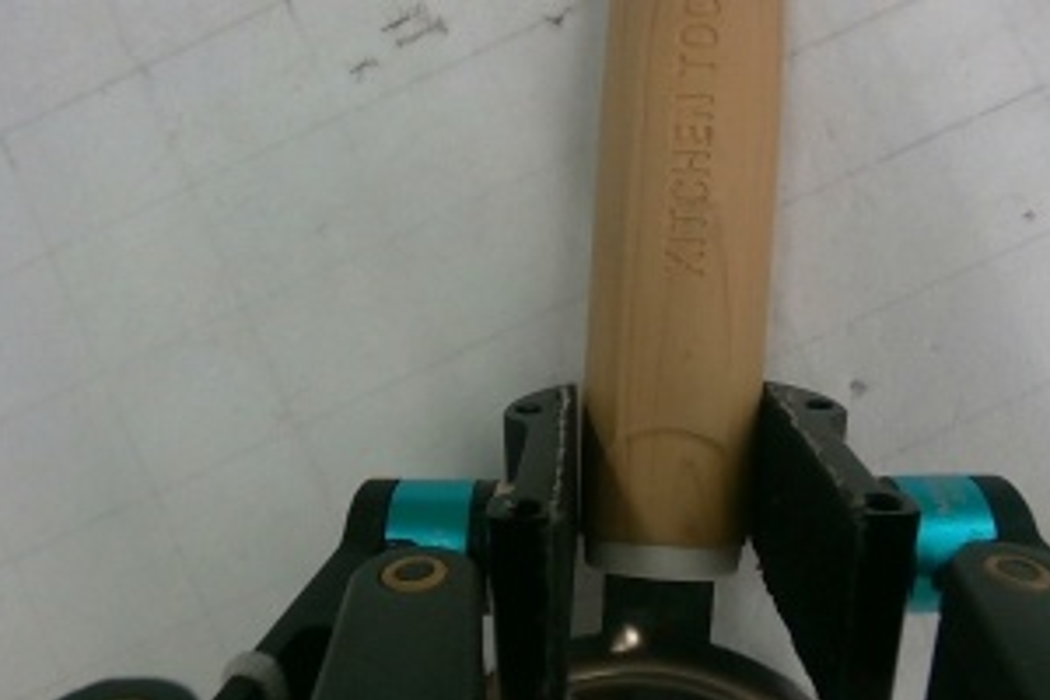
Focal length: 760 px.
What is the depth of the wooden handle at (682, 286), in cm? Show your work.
True size: about 2.0 cm
Opposite edges: (594, 281), (768, 292)
Size in the image = sqrt((768 - 594)^2 + (292 - 281)^2) = 174 px
Depth = focal length * true size / size in the image = 760 * 2.0 / 174 = 8.7 cm
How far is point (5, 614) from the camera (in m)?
0.112
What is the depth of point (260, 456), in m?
0.110
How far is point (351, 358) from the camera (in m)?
0.110
